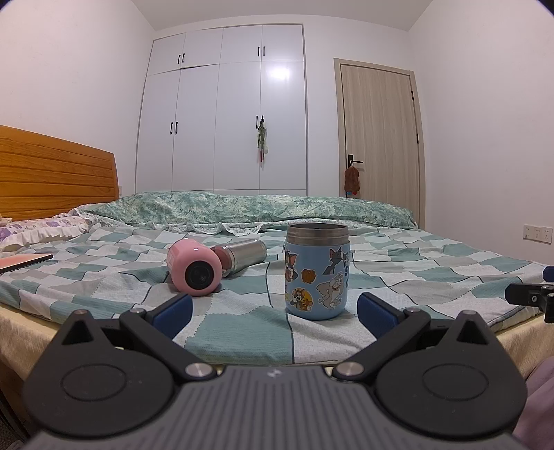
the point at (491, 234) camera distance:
1431mm
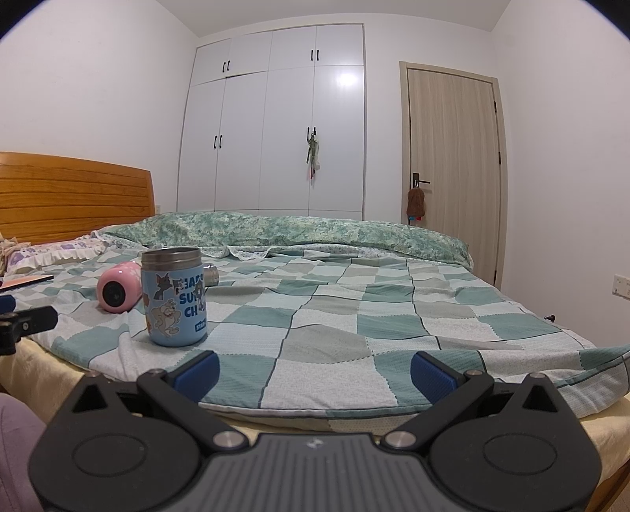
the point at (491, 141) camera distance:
2001mm
